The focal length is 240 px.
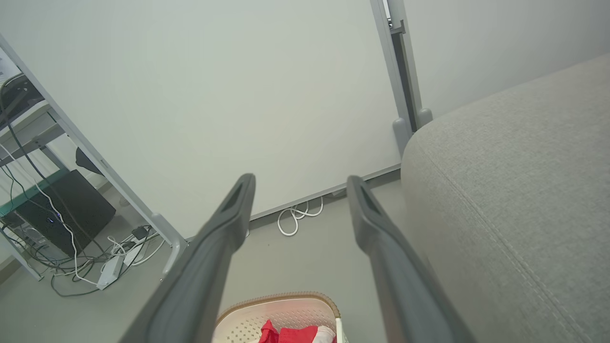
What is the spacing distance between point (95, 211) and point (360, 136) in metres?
1.967

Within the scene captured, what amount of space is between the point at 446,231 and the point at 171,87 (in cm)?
75.2

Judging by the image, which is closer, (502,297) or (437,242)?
(502,297)

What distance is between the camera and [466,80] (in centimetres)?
66.7

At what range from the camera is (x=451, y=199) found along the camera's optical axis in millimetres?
299

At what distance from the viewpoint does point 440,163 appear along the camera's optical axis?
34.4 cm

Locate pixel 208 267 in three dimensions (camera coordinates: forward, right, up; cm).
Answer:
(6.6, -2.7, -2.8)

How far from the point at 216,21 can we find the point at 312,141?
423 millimetres

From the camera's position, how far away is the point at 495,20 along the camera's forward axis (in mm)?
586

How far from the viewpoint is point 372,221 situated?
76 millimetres

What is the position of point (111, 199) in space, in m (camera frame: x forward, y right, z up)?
(2.012, -1.692, -0.270)

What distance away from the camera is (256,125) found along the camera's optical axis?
28.80 inches

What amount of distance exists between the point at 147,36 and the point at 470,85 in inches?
36.13

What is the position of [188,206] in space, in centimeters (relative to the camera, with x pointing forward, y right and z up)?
(89.6, -44.6, -14.5)

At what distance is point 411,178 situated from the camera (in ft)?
1.367

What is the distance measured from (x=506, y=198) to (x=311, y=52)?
0.559 metres

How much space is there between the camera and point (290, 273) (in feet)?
2.359

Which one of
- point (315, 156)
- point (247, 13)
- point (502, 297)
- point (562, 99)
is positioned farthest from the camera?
point (315, 156)

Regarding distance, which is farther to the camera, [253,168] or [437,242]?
[253,168]

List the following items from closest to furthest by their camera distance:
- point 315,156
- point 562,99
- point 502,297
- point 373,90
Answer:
point 502,297 < point 562,99 < point 373,90 < point 315,156

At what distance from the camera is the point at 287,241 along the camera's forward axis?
2.759ft

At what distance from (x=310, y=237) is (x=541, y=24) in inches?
35.99

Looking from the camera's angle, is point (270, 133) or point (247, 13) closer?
point (247, 13)
